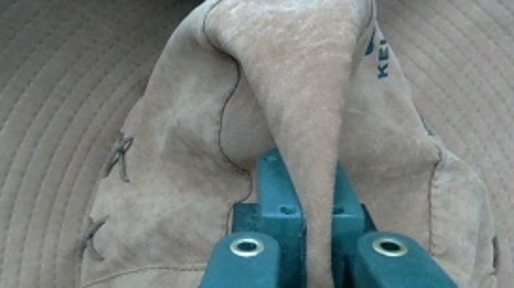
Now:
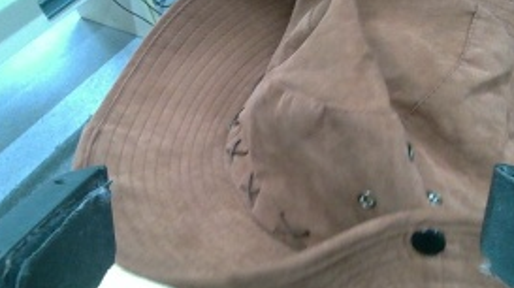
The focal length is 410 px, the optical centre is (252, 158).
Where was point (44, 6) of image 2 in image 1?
out of view
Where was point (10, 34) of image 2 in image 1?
out of view
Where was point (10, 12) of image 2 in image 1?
out of view
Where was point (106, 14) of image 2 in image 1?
out of view
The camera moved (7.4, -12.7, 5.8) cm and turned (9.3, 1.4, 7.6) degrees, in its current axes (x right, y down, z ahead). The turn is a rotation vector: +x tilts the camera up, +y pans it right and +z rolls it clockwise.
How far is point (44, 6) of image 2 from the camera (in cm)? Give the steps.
Same point in image 1: out of view, so can't triangulate
Depth ≈ 135.5 cm
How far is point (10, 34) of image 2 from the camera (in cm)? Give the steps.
Same point in image 1: out of view, so can't triangulate
Depth ≈ 131.7 cm
